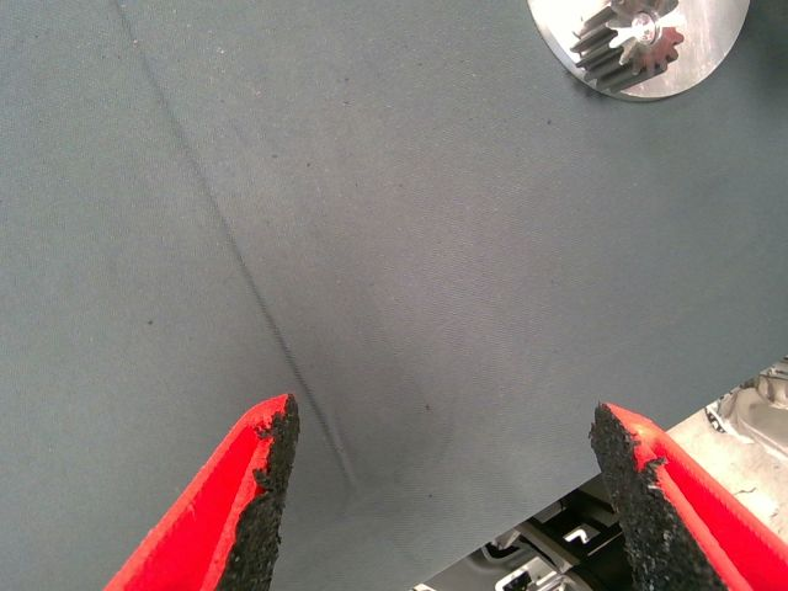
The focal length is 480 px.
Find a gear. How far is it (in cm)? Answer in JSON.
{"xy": [624, 46], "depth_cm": 21.7}
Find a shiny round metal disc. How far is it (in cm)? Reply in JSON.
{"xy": [709, 24], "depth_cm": 25.3}
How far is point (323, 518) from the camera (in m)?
0.227
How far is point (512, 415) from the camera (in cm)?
24.9
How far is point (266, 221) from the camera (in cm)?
20.8
